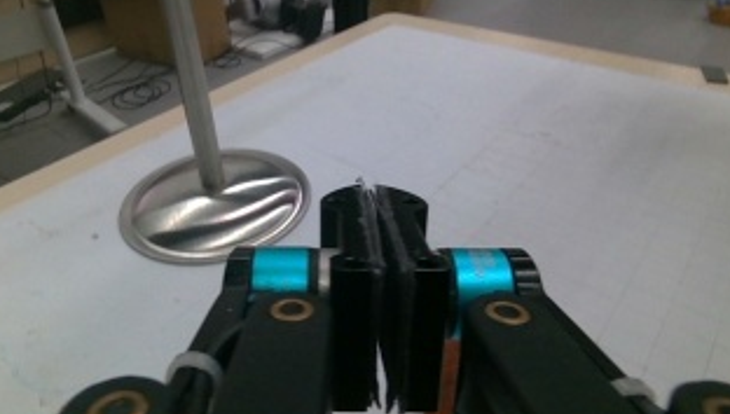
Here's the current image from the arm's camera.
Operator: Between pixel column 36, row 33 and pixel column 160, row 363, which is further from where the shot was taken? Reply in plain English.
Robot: I think pixel column 36, row 33.
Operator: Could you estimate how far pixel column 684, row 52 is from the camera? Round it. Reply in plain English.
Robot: Approximately 7 feet.
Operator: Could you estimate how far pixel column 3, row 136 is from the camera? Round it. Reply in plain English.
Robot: About 6 feet.
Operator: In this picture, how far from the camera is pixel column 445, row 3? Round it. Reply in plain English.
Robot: It's roughly 10 feet from the lens.
